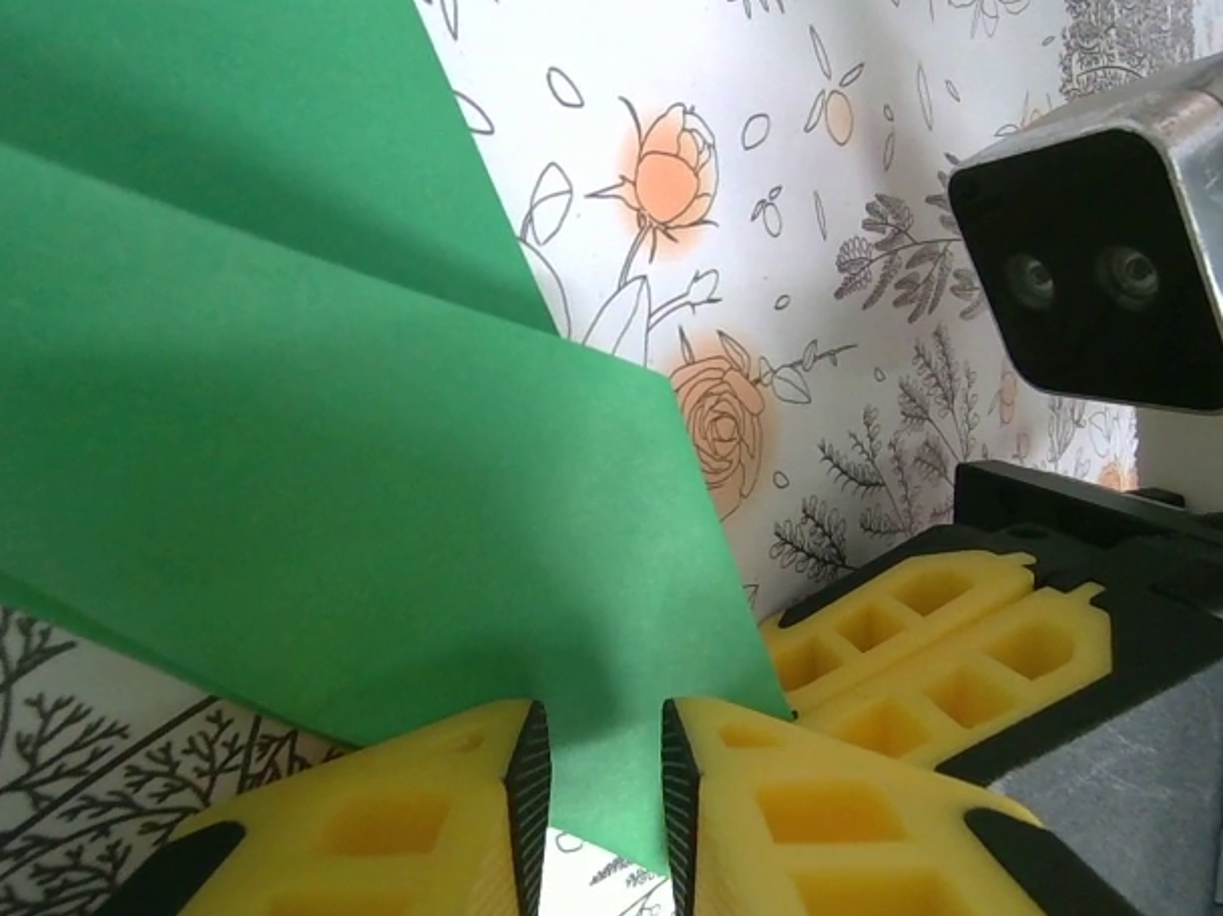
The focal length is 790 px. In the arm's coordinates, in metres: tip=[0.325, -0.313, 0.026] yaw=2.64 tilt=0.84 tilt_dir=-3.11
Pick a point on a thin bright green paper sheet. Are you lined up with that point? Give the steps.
Thin bright green paper sheet: at (368, 505)
Where the gripper would land if it went straight down: (579, 721)
Error right in the picture: about -0.028 m
Error up in the picture: about 0.030 m
Picture right, in the arm's axes = (cos(yaw), sin(yaw)) = (cos(2.64), sin(2.64)) = (-0.877, 0.481)
Picture up, in the arm's axes = (-sin(yaw), cos(yaw)) = (-0.481, -0.877)
Move = error right * picture right + error up * picture up = -0.028 * (-0.877, 0.481) + 0.030 * (-0.481, -0.877) = (0.010, -0.040) m
Target = tip + move = (0.325, -0.313) + (0.010, -0.040) = (0.335, -0.353) m
Length of the move = sqrt(0.010^2 + (-0.040)^2) = 0.041 m
Lined up (within 0.02 m)? 0.041 >= 0.02, so no
